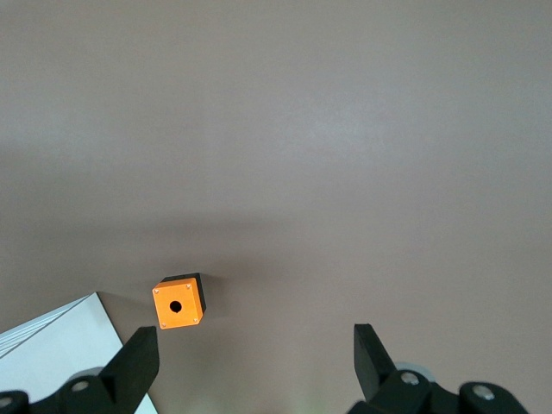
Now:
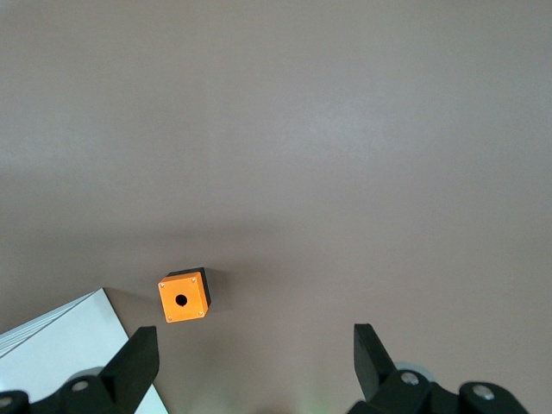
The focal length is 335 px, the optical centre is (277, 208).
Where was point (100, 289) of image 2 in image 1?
[94, 293]
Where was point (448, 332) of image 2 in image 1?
[446, 342]
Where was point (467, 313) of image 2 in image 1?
[465, 323]
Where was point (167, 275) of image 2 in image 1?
[162, 280]
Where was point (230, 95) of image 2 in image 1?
[229, 99]
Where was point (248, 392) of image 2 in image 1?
[242, 399]
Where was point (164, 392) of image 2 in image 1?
[157, 398]
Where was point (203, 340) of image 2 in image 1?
[198, 346]
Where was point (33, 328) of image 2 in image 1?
[23, 333]
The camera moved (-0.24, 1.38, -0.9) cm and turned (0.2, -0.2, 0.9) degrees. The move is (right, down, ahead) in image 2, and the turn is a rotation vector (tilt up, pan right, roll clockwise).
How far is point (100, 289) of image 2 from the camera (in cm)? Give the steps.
In image 1: (94, 293)
Lens distortion: small
Corrected for the turn = (94, 293) rotated by (-0.2, 0.2, -0.9) degrees = (97, 297)
Shift in y = 297 - 289 = 8 px, too small to triangulate
Estimated depth ≈ 65.4 cm
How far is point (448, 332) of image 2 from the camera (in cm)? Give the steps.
In image 1: (446, 342)
Lens distortion: small
Corrected for the turn = (446, 342) rotated by (-0.2, 0.2, -0.9) degrees = (450, 341)
Shift in y = 341 - 332 = 9 px, too small to triangulate
Estimated depth ≈ 67.2 cm
